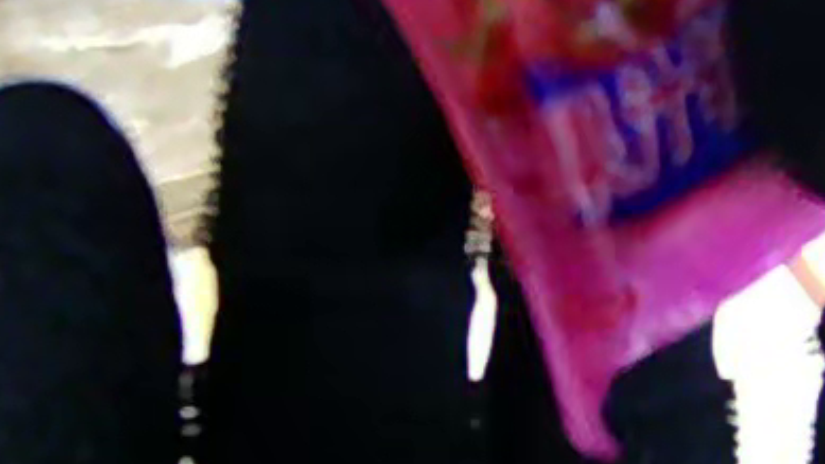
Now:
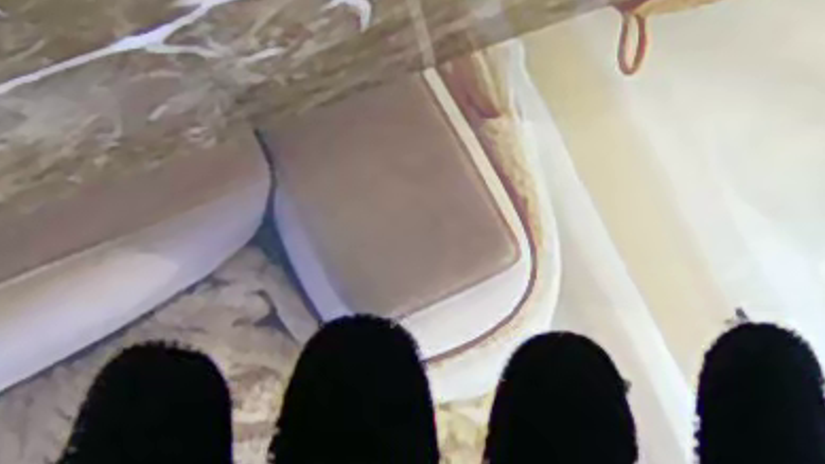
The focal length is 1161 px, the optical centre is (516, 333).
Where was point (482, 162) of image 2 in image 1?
hidden
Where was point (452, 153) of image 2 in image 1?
hidden
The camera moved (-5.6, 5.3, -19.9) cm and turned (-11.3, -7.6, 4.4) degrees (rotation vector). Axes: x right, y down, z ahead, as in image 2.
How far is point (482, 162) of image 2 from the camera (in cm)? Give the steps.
Same point in image 1: hidden, so can't triangulate
Depth by eye ≈ 54.3 cm
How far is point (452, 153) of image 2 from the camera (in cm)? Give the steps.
Same point in image 1: hidden, so can't triangulate
Depth by eye ≈ 53.9 cm
